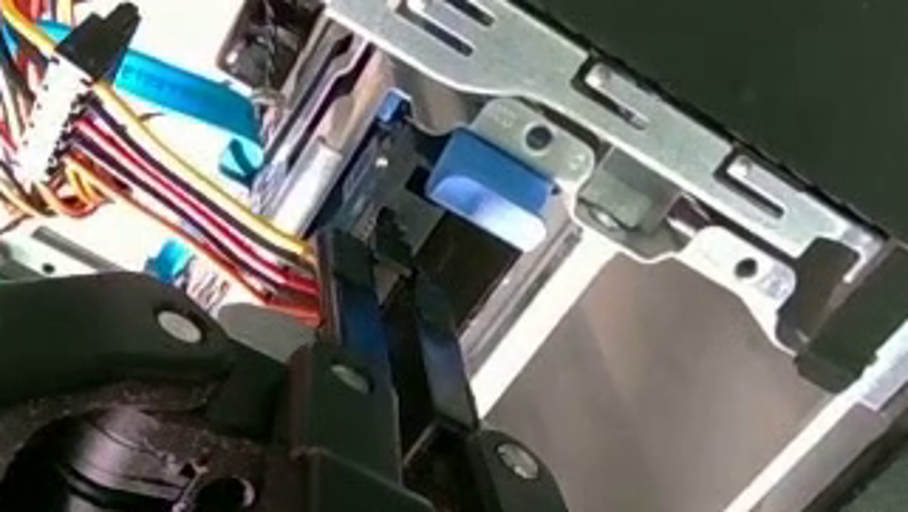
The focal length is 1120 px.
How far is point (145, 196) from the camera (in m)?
0.158
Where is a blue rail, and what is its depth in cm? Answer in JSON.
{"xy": [482, 185], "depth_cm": 14.7}
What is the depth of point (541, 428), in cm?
29.2
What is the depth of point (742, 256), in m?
0.154
